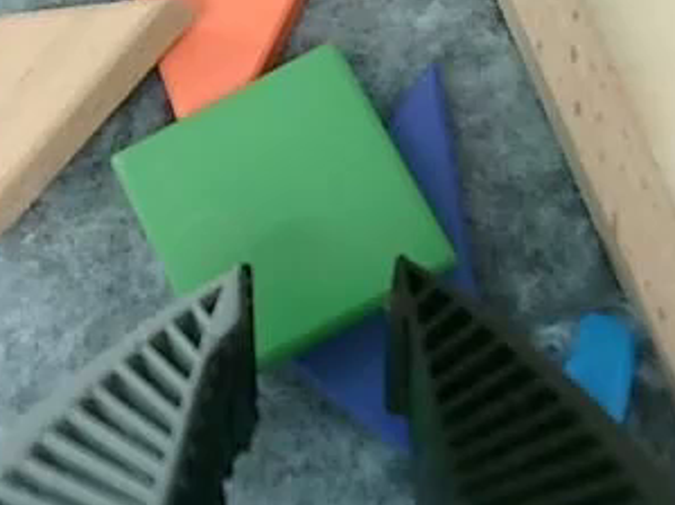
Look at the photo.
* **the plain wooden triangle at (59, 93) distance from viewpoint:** 0.15 meters
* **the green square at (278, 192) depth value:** 0.14 meters
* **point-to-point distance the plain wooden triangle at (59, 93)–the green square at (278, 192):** 0.04 meters
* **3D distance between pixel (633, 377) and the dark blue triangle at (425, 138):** 0.04 meters
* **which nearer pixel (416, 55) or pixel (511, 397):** pixel (511, 397)
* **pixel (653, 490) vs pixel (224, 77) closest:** pixel (653, 490)
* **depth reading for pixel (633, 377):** 0.14 meters
